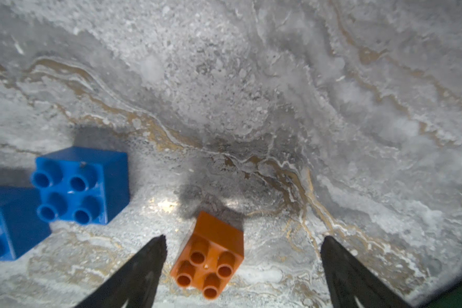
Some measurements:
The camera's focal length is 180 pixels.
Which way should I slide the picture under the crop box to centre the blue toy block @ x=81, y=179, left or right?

right

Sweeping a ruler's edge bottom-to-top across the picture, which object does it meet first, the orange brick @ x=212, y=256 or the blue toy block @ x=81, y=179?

the orange brick

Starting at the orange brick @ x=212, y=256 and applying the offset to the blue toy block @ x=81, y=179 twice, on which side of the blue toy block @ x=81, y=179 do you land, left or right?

left

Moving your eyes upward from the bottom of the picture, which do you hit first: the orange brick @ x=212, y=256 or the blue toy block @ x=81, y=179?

the orange brick

